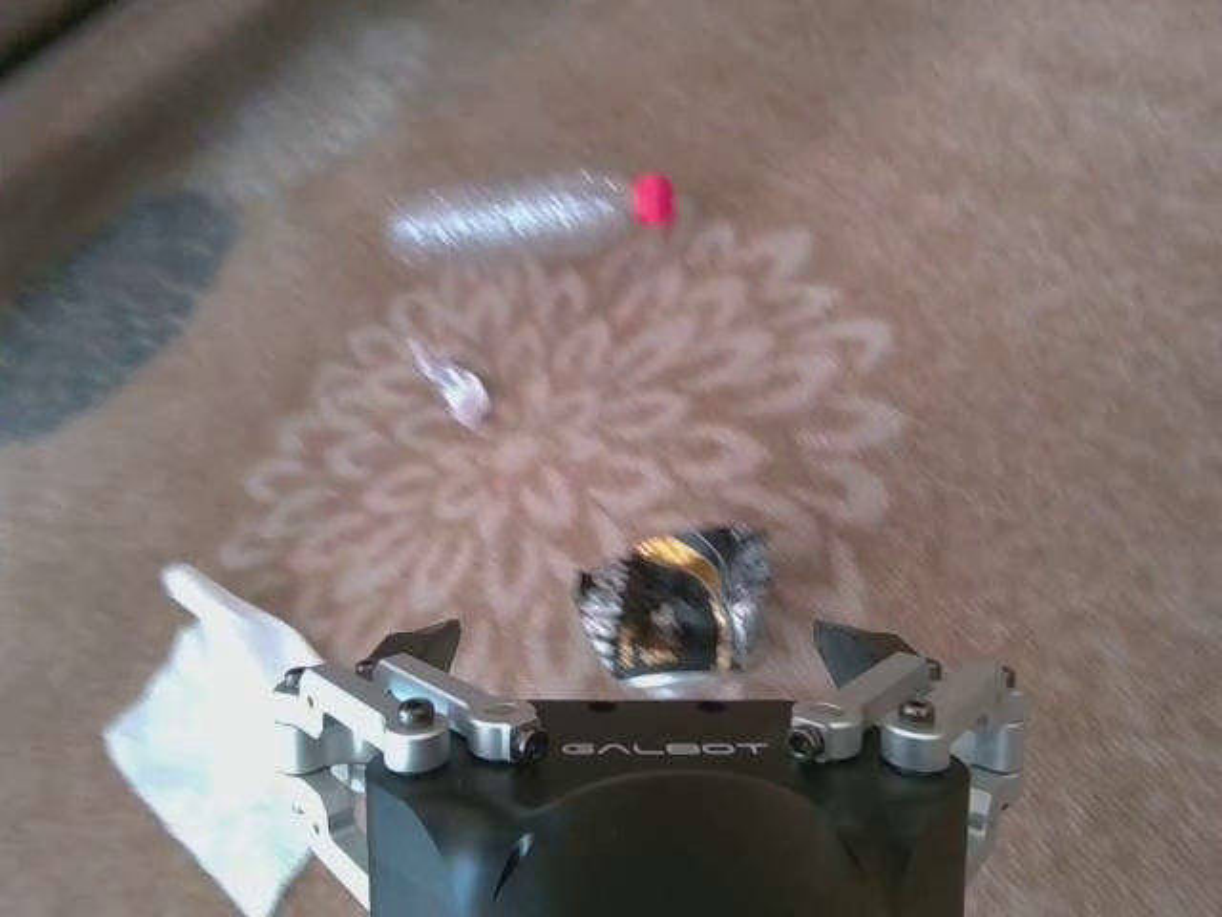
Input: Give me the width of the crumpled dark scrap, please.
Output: About 8.5 centimetres.
